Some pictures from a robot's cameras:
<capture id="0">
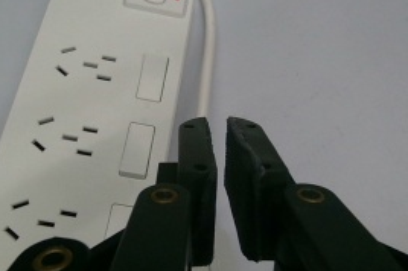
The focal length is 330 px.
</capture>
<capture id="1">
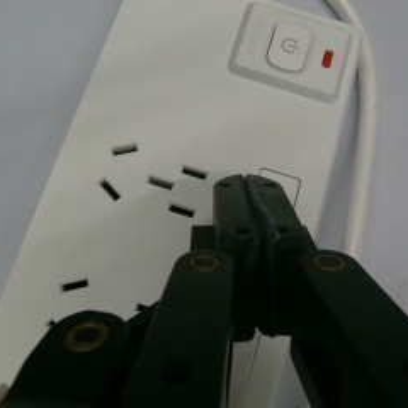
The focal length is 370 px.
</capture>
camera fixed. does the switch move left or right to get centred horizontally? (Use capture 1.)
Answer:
left
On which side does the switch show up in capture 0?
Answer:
left
